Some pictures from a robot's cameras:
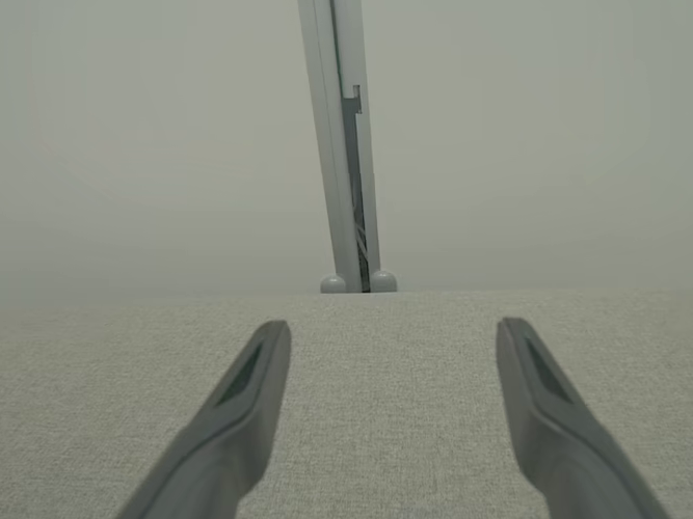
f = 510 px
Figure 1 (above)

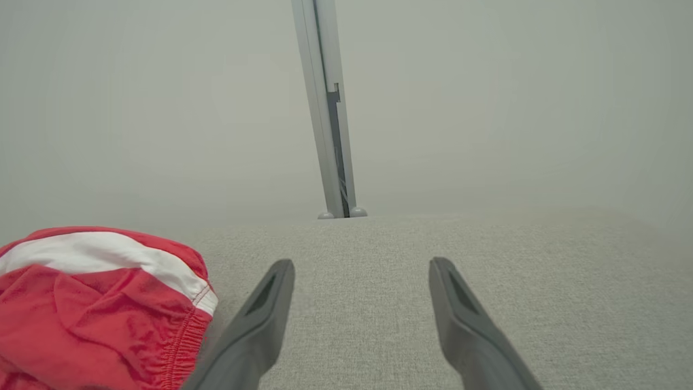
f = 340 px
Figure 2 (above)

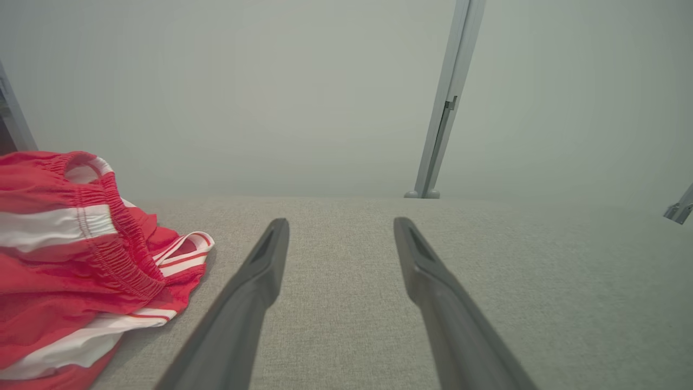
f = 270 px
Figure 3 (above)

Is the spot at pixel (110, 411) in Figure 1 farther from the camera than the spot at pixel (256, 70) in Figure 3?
No.
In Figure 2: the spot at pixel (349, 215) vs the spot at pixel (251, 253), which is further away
spot at pixel (349, 215)
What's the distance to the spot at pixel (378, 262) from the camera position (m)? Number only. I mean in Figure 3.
0.298
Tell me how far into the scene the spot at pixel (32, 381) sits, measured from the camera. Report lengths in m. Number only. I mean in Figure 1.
0.360
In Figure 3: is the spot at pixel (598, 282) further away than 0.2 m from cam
Yes.
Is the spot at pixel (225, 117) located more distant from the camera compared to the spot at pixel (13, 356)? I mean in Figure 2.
Yes.
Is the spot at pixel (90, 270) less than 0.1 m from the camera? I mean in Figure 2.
No.
